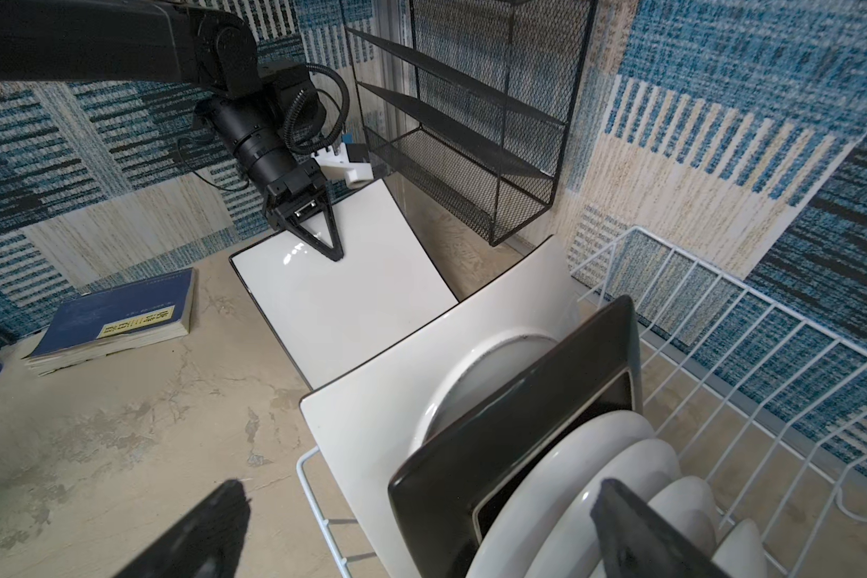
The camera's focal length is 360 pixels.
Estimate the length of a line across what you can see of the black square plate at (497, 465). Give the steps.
Physical size ≈ 19.8 cm
Edge pixels: (412, 559), (634, 313)
Size in the image = √((634 - 412)² + (559 - 313)²) = 331 px
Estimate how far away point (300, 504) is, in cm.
35.7
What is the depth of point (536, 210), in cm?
52.0
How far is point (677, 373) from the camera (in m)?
0.437
